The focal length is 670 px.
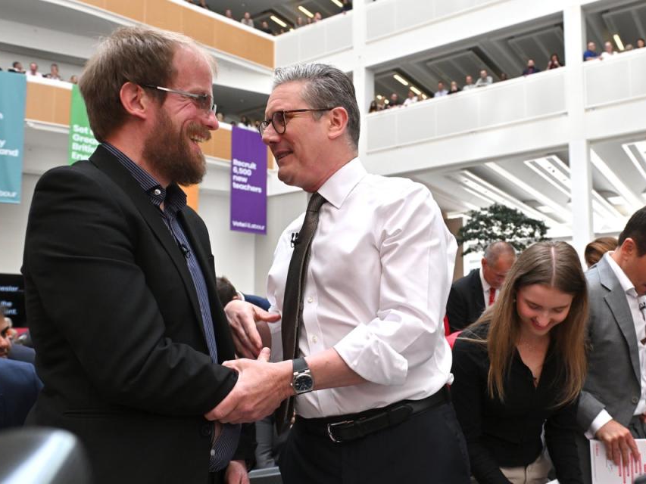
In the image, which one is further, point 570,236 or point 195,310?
point 570,236

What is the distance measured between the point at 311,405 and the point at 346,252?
430mm

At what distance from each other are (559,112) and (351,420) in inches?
544

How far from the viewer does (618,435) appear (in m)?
2.62

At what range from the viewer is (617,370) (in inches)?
115

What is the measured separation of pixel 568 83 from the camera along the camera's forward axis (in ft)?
46.7

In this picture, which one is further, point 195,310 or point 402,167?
point 402,167

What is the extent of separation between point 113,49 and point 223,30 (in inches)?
720

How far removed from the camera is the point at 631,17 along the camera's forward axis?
53.8 ft

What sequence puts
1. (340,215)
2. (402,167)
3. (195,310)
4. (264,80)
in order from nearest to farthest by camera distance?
(195,310)
(340,215)
(402,167)
(264,80)

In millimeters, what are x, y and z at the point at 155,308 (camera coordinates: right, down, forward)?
(-362, 143, 1439)

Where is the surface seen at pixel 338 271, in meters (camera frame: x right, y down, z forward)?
(0.04, 0.08, 1.79)

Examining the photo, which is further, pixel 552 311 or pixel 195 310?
pixel 552 311

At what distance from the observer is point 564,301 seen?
257cm

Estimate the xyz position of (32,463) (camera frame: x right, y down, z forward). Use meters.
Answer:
(-0.25, 0.19, 0.57)

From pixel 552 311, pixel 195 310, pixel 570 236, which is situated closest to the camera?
pixel 195 310

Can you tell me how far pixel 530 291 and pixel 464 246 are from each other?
22.1 metres

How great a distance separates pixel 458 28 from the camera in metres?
16.0

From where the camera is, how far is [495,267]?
5.67 m

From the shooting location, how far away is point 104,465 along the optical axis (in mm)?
1405

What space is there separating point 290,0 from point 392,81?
4.53 meters

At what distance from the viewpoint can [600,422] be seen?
2.69m

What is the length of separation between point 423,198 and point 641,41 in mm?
14106
